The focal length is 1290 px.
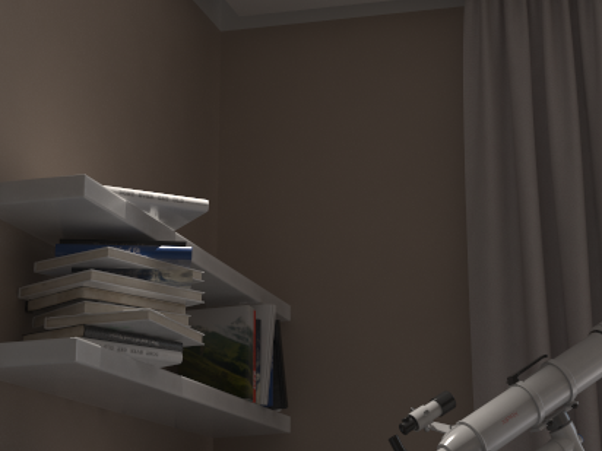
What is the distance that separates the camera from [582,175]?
359 centimetres

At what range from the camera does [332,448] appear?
3.74 metres

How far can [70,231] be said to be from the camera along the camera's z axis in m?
2.90

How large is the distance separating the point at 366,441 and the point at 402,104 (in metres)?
1.02

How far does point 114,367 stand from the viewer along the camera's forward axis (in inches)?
107

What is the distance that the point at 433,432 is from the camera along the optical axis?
144 inches

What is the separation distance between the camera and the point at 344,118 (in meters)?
3.99

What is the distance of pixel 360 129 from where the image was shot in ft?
13.0

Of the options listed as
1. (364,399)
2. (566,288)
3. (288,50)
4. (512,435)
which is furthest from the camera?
(288,50)

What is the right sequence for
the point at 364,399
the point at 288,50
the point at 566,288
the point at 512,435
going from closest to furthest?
the point at 512,435
the point at 566,288
the point at 364,399
the point at 288,50

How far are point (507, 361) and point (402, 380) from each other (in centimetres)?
33

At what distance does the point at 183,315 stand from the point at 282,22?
150cm

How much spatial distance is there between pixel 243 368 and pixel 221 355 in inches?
2.8

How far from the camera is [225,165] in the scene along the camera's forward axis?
407 centimetres

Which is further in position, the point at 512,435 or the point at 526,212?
the point at 526,212

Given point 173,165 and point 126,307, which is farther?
point 173,165

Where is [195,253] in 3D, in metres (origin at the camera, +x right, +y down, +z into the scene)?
(-0.25, 0.07, 3.19)

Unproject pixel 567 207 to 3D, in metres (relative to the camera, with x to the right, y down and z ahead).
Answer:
(0.75, -0.05, 3.56)

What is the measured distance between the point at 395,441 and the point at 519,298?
3.41 feet

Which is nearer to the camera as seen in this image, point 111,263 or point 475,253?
point 111,263

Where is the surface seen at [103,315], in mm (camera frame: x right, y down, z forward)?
(-395, 183, 2751)

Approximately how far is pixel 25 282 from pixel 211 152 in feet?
4.02

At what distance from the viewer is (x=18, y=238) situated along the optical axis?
2.87 metres
